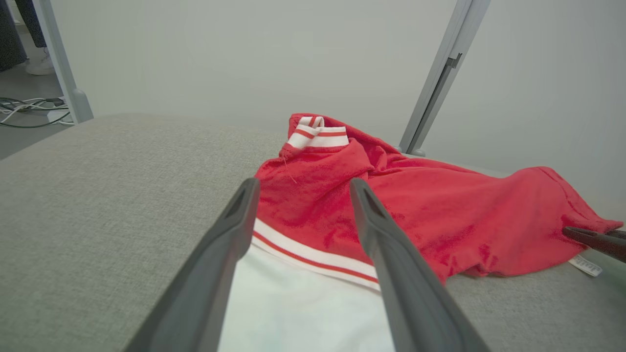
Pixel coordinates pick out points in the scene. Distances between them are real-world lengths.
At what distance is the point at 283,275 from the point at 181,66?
2.141ft

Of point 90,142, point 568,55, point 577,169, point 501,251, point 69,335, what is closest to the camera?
point 69,335

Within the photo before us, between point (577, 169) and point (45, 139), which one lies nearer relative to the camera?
point (45, 139)

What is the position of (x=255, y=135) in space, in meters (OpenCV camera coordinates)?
(-0.086, -0.052, 0.360)

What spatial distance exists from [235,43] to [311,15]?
0.195m

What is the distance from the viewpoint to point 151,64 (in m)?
0.625

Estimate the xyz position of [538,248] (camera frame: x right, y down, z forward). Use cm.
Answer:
(20.9, 7.3, 21.3)

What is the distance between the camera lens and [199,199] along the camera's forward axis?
0.226 metres

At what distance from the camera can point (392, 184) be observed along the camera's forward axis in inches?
8.59

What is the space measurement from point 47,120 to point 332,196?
1.362 metres

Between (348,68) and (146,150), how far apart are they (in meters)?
0.470

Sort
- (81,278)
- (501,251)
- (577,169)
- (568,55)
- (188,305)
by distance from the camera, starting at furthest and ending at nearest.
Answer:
(577,169) > (568,55) > (501,251) > (81,278) > (188,305)

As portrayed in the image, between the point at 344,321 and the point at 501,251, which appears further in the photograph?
the point at 501,251

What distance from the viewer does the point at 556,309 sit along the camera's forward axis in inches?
7.05

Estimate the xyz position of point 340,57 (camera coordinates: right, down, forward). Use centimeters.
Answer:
(6.5, -26.7, 57.0)

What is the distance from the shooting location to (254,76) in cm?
61.7

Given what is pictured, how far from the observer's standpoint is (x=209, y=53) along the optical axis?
0.595m

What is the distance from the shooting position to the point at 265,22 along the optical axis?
54.5 centimetres

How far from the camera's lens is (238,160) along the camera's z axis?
291 millimetres

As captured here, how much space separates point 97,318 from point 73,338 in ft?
0.047

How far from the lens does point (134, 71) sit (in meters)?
0.640

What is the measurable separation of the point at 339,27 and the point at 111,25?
22.65 inches

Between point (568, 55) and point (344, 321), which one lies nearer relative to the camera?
point (344, 321)
